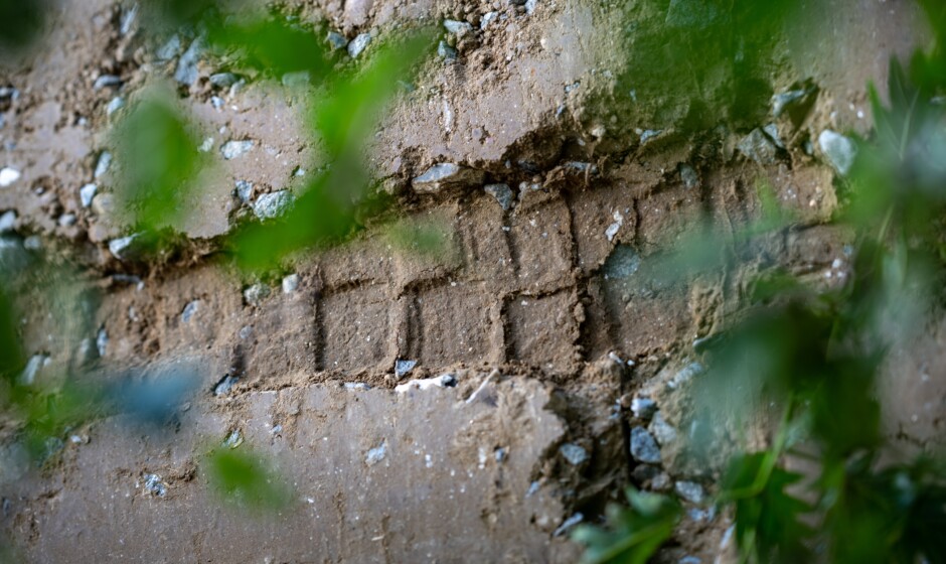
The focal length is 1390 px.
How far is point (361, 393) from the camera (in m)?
0.439
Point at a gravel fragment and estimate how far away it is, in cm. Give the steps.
Pixel: (446, 177)
Edge pixels: (412, 182), (483, 173)
Span in the image = √((483 - 412)² + (182 - 173)²) = 72 px
True span ≈ 2.4 cm
Depth = focal length · true span / span in the image = 1390 · 2.4 / 72 = 46.3 cm
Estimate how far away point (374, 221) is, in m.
0.468
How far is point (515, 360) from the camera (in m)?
0.442
